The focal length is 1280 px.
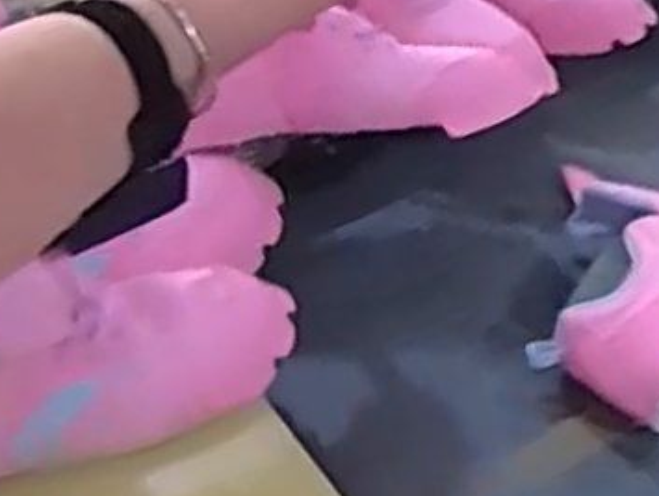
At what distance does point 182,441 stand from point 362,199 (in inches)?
10.35

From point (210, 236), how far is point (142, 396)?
11.2 cm

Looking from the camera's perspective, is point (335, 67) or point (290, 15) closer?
point (290, 15)

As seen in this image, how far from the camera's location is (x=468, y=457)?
2.408ft

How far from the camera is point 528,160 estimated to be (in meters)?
0.902

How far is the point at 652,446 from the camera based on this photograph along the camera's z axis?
2.432ft

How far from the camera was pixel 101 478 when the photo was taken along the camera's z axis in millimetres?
649

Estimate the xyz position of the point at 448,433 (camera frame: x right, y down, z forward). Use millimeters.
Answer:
(69, 107, 747)

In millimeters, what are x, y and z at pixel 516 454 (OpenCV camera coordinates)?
(107, 117, 737)

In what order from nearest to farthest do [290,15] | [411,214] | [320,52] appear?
1. [290,15]
2. [320,52]
3. [411,214]

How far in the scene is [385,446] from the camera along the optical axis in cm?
73.6

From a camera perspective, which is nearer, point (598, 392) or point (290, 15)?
point (290, 15)

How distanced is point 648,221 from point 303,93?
8.90 inches

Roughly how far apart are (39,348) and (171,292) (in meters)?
0.090

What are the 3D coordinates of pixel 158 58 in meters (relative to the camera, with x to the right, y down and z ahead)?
(-0.072, -0.080, 0.538)

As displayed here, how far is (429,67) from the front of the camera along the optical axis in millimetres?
747

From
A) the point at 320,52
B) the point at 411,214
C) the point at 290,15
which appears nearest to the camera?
the point at 290,15

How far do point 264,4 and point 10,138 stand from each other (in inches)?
6.42

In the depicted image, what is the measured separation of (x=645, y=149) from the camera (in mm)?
918

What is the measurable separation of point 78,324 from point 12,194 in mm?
150

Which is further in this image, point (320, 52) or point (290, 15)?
point (320, 52)

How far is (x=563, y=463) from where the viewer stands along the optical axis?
0.733 metres

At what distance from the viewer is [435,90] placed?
745 mm
